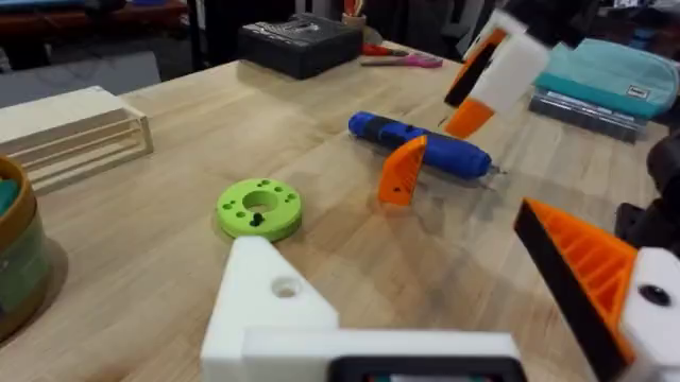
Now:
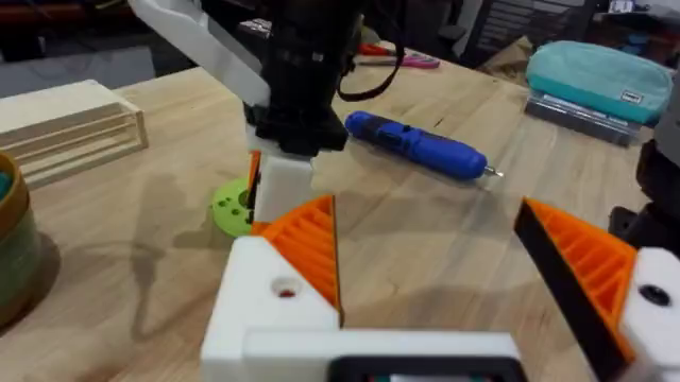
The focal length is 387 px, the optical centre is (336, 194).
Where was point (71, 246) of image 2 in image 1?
[78, 251]
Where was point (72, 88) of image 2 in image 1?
[78, 95]
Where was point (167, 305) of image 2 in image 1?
[173, 308]
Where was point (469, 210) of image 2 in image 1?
[473, 210]
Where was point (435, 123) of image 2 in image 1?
[438, 123]
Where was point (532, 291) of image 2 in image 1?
[538, 291]
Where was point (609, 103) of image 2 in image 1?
[614, 99]
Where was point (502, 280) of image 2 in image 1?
[507, 279]
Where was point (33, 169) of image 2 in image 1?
[41, 175]
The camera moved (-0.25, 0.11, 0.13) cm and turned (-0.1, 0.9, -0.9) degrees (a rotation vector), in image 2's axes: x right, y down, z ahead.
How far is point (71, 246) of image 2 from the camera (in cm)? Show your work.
Match in image 1: (78, 251)
Lens distortion: small
Without the rotation = (78, 251) rotated by (0.1, -0.9, 0.9) degrees = (68, 247)
Shift in x = 68 - 71 = -3 px, too small to triangulate
Depth ≈ 35.0 cm
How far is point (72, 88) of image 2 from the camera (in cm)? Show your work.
Match in image 1: (78, 95)
Lens distortion: small
Without the rotation = (78, 95) rotated by (0.1, -0.9, 0.9) degrees = (71, 89)
Shift in x = 71 - 72 = -1 px, too small to triangulate
Depth ≈ 47.5 cm
